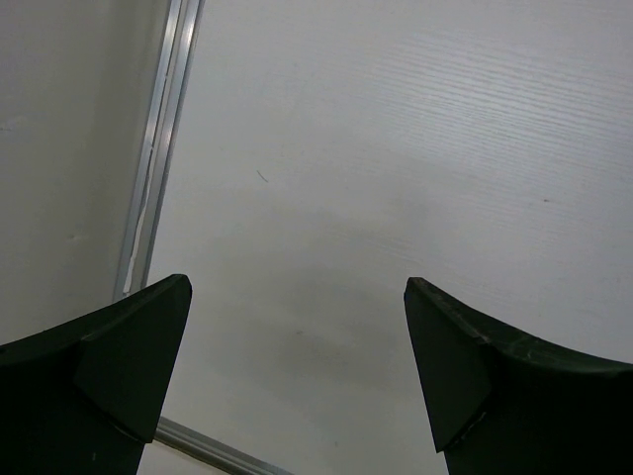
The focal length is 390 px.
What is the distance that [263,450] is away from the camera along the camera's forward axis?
0.358 metres

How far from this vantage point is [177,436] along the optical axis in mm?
379

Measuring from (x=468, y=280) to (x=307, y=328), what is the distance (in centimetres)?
13.7

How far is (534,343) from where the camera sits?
0.271 feet

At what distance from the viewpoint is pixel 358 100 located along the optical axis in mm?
304

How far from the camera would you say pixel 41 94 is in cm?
29.0

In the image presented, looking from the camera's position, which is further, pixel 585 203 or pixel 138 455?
pixel 585 203

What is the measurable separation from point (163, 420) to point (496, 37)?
0.440 metres

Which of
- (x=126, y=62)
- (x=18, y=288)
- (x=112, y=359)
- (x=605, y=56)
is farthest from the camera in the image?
(x=126, y=62)

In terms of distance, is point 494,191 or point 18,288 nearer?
point 494,191

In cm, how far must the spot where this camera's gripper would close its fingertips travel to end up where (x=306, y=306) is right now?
18.7

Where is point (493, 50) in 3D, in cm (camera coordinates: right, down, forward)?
(13.3, -13.7, 27.7)

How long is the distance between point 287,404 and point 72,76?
0.328m

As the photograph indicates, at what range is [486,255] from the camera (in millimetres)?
293

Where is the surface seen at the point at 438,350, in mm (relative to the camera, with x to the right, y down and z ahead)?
(37, 31, 110)

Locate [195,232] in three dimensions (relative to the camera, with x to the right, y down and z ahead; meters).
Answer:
(-0.103, -0.008, 0.351)

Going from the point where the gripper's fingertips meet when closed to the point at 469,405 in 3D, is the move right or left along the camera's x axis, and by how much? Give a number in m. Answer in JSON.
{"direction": "right", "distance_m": 0.042}

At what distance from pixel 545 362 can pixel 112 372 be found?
0.094 m

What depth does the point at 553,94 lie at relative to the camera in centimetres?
27.1

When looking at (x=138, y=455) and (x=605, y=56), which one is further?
(x=605, y=56)

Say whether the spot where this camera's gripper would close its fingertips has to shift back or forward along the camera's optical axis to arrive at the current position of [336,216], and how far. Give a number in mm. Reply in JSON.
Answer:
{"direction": "forward", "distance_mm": 168}

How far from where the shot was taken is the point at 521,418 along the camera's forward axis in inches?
2.62

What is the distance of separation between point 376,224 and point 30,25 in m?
0.287

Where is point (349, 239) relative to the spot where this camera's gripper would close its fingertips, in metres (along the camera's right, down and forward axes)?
(0.038, -0.018, 0.168)

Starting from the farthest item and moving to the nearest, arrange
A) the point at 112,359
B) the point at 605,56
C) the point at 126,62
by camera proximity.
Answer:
the point at 126,62 → the point at 605,56 → the point at 112,359

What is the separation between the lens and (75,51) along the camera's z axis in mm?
305

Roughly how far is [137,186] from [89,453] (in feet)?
1.087
